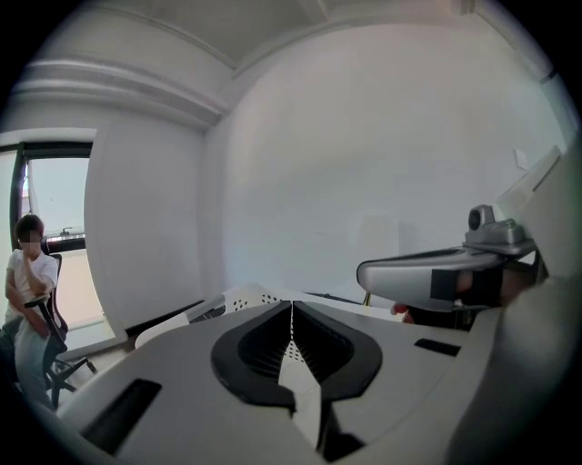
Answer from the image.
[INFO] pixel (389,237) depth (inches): 17.6
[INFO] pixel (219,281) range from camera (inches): 43.4
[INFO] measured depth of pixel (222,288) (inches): 43.1
